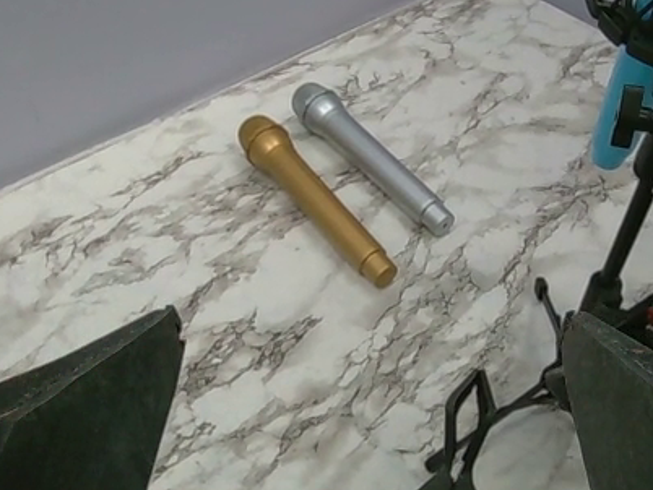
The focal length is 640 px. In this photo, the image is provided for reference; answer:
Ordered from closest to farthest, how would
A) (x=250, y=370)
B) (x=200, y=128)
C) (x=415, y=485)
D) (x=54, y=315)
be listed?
(x=415, y=485)
(x=250, y=370)
(x=54, y=315)
(x=200, y=128)

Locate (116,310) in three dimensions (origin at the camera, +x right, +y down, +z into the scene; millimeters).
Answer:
(-179, 57, 569)

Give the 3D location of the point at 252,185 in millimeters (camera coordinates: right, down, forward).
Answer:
(-73, -60, 659)

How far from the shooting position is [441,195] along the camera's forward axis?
0.63 m

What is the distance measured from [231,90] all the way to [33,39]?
0.22 metres

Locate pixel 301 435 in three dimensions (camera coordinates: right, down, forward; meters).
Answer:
(-0.018, 0.144, 0.482)

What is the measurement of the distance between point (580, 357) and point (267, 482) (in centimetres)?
37.4

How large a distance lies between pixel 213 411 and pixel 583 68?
58.8cm

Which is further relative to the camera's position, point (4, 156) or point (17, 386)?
point (4, 156)

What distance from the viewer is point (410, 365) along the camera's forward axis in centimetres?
51.2

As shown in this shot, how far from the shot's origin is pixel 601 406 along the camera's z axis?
4.60 inches

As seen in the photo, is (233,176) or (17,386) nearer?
(17,386)

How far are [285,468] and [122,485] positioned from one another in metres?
0.36

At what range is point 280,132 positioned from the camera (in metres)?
0.65

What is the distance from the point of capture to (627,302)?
53.2 cm

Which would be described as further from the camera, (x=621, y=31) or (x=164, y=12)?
(x=164, y=12)

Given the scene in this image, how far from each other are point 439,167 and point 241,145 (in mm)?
205

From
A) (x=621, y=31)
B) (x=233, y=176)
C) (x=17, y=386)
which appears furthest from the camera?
(x=233, y=176)

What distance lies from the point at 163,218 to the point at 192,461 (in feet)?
0.83

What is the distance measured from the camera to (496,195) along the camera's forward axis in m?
0.63

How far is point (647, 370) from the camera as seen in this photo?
9.9 cm

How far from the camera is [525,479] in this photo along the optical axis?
0.44 metres

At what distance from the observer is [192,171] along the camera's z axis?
0.68 metres
